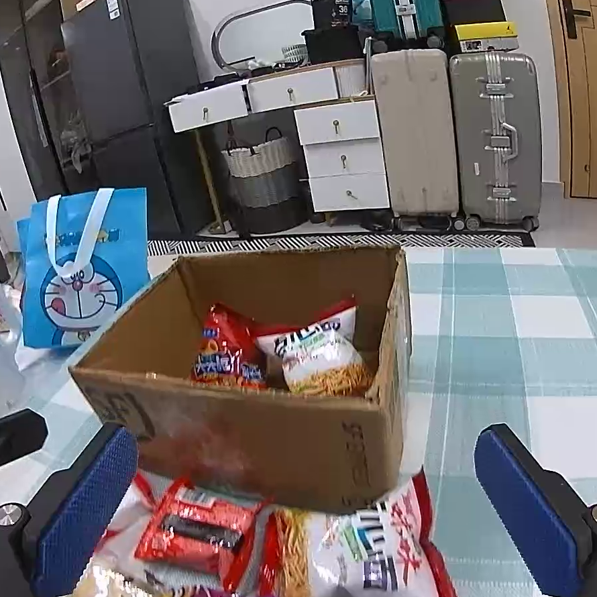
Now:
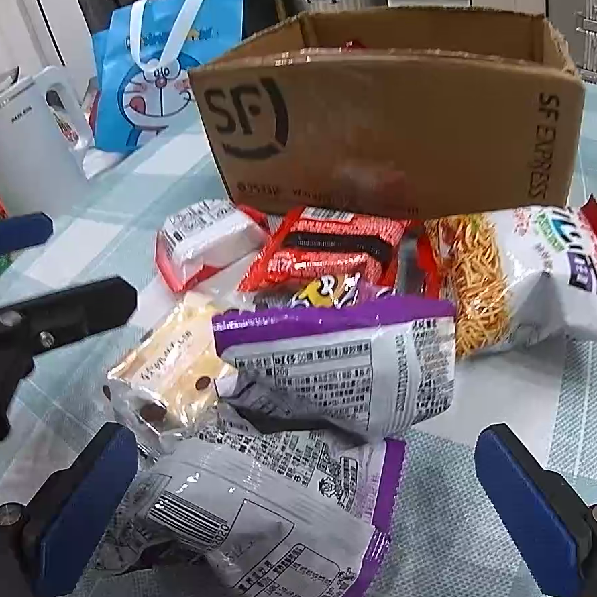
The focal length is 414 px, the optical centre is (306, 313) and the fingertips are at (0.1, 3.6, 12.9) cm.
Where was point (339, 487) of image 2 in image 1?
out of view
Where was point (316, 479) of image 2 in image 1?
out of view
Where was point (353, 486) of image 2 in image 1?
out of view
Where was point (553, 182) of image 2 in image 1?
[372, 474]
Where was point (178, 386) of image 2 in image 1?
out of view
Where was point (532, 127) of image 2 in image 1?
[343, 444]
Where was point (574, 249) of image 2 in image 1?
[373, 556]
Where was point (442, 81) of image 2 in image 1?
[263, 413]
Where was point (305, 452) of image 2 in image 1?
out of view
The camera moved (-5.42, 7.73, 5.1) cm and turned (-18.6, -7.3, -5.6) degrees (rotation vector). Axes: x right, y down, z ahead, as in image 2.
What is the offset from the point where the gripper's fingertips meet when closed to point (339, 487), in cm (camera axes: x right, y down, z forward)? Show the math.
In image 1: out of view, so can't triangulate
Depth by eye ≈ 11.4 cm
Right of the camera ≈ 1.0 cm
Down from the camera ≈ 5.1 cm
From the fingertips = (right, down, depth) − fingertips = (1.0, 5.1, 11.4) − (0.1, 3.6, 12.9) = (0.9, 1.5, -1.5) cm
Would closing now pinch that exact spot? maybe
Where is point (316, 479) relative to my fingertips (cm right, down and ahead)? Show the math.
In image 1: out of view, so can't triangulate
Depth by eye ≈ 11.1 cm
Right of the camera ≈ 0.3 cm
Down from the camera ≈ 4.7 cm
From the fingertips = (right, down, depth) − fingertips = (0.3, 4.7, 11.1) − (0.1, 3.6, 12.9) = (0.2, 1.1, -1.8) cm
Would closing now pinch that exact spot? yes
